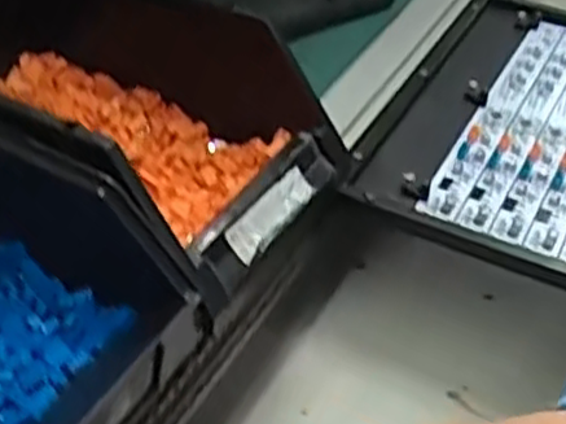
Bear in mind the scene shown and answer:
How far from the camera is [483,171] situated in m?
0.58

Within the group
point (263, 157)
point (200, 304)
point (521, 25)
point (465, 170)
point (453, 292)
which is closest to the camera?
point (200, 304)

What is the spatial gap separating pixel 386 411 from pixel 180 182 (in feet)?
0.65

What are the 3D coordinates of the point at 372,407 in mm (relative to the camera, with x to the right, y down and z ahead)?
(57, 125, 548)

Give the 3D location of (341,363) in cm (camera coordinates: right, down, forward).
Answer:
(3.8, 9.9, 56.1)

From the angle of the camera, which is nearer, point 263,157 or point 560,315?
point 263,157

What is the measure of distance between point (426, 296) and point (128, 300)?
0.952ft

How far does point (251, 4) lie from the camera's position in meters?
0.79

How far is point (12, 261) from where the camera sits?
449 mm

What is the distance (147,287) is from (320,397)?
7.21 inches

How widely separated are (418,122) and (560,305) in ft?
0.53

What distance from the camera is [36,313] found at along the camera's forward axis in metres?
0.43

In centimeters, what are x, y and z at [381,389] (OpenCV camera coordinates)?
(6.4, 11.6, 55.8)

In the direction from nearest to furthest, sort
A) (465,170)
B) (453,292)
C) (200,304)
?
1. (200,304)
2. (465,170)
3. (453,292)

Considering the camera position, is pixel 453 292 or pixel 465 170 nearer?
pixel 465 170

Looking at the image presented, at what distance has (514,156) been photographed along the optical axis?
1.934ft

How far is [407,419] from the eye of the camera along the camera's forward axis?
1.804ft

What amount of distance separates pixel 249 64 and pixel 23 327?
0.20m

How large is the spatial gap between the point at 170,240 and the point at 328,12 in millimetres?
414

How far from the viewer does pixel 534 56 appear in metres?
0.68

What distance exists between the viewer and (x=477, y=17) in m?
0.72

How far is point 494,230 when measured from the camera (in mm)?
536
